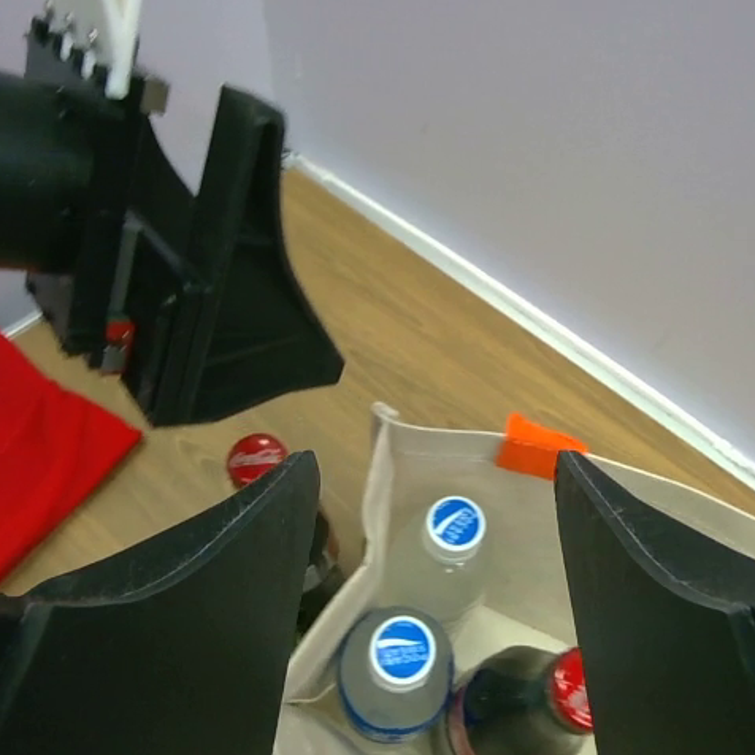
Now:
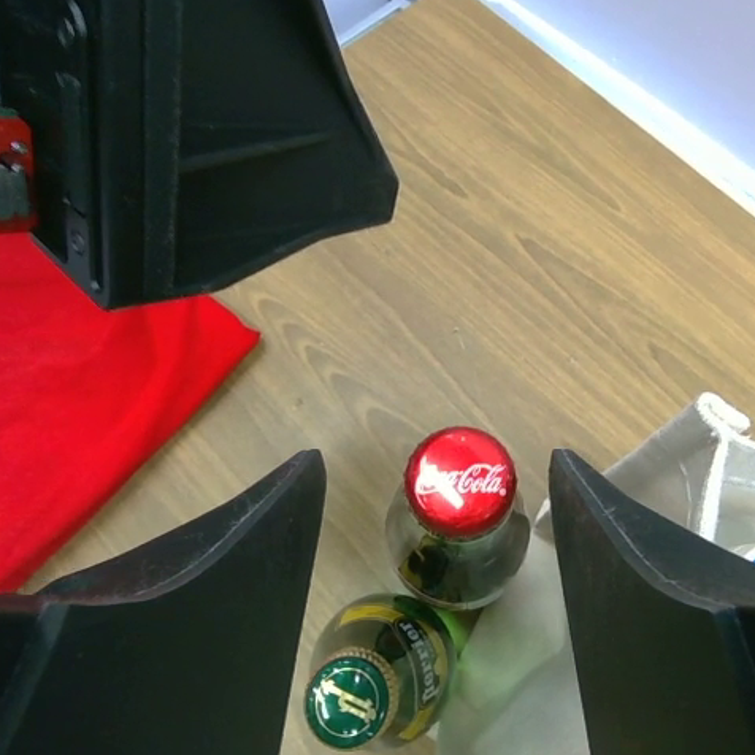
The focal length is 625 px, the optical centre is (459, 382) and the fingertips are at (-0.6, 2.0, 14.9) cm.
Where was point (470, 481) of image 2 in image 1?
[263, 459]
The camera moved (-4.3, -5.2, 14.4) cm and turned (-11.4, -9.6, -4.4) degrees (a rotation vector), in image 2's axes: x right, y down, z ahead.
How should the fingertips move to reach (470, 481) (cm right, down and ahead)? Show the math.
Match in image 1: (263, 459)
Lens distortion: small
With the camera's turn undone = (263, 459) rotated by (11.4, 9.6, 4.4) degrees = (373, 323)
Disparity in y = 323 - 481 = -158 px
Pixels from centre = 323 - 382 = -59 px
Depth = (focal length × move down - pixels from centre × move ahead) / disparity = (625 × (-5.2) - (-59) × 14.4) / (-158) = (-3250 - (-849.6)) / (-158) = -2400.4 / (-158) = 15.2 cm
Right of the camera = (x - centre x) × depth / focal length = (470 - 459) × 15.2 / 625 = 0.3 cm
Down from the camera = (y - centre y) × depth / focal length = (481 - 382) × 15.2 / 625 = 2.4 cm
Offset = (right, down, depth) - fingertips = (0.3, 2.4, 15.2) - (-0.6, 2.0, 14.9) = (0.9, 0.4, 0.3) cm
Would closing now pinch that exact spot? yes
